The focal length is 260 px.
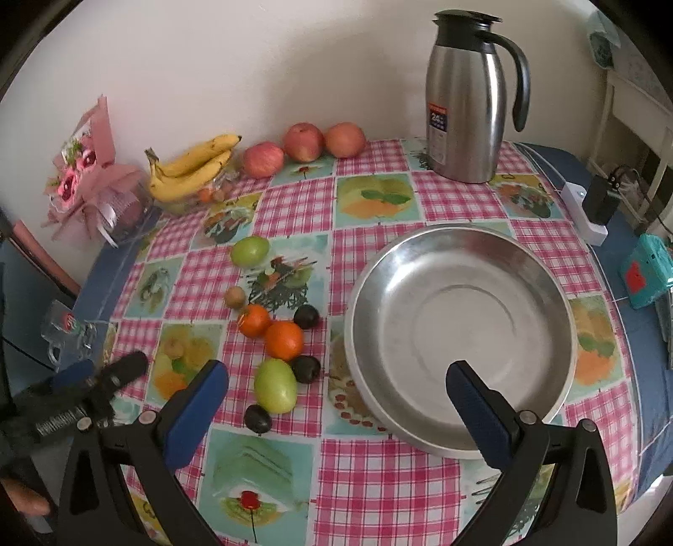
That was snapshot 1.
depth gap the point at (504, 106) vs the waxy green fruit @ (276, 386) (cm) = 3.1
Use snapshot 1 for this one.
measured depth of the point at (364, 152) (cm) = 43.7
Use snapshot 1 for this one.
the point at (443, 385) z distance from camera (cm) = 21.1
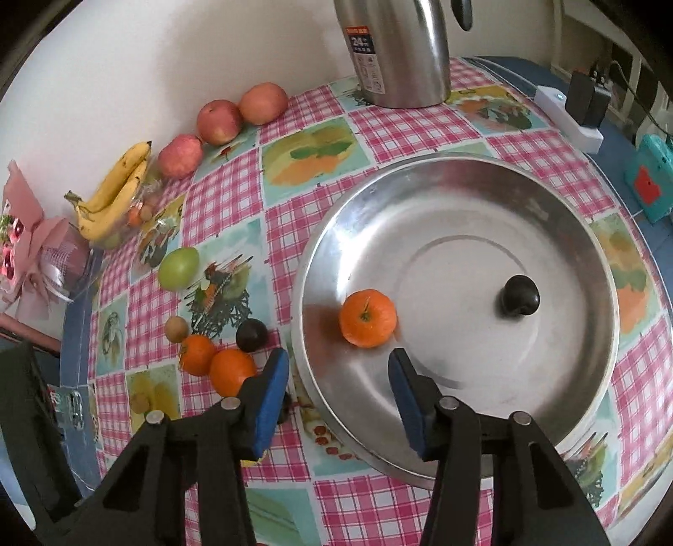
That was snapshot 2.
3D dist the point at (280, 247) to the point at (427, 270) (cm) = 13.0
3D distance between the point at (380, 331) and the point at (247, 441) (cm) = 10.7
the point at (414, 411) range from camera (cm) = 6.9
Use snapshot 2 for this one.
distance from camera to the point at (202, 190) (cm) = 30.6
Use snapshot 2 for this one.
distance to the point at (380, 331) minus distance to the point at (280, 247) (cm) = -7.5
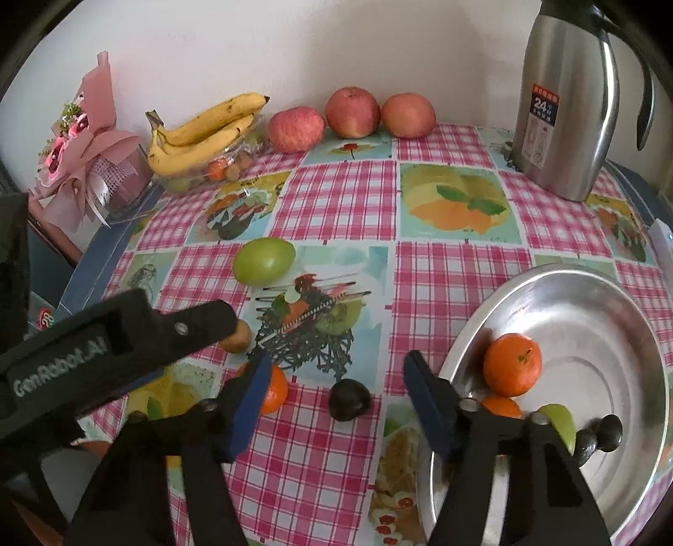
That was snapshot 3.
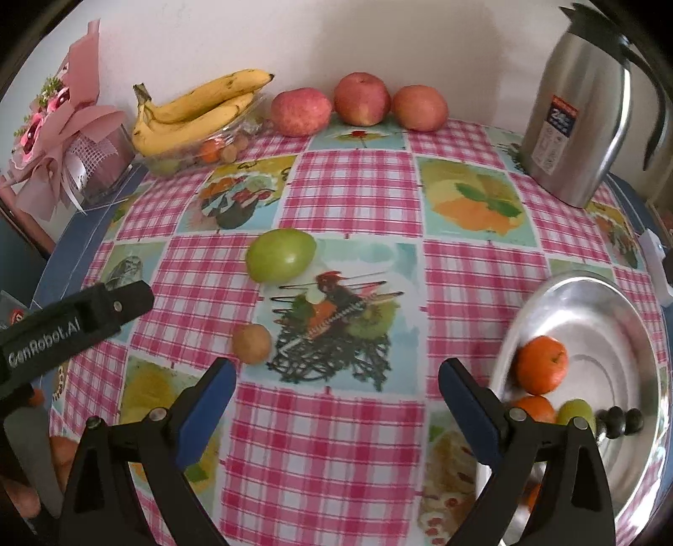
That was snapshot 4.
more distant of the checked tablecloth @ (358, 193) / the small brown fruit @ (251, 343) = checked tablecloth
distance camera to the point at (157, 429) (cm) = 5.7
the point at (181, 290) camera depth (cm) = 20.2
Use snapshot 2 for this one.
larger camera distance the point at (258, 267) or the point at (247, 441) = point at (258, 267)
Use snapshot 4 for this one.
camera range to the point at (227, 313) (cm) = 18.8
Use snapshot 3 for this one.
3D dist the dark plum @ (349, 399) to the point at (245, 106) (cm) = 37.7
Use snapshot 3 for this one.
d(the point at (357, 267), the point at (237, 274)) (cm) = 9.9
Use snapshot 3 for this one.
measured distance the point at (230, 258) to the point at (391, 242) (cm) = 15.9
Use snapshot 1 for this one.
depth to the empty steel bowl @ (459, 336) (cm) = 23.3
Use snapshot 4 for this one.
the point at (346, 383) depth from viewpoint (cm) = 15.6
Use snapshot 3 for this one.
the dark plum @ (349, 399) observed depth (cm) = 14.0
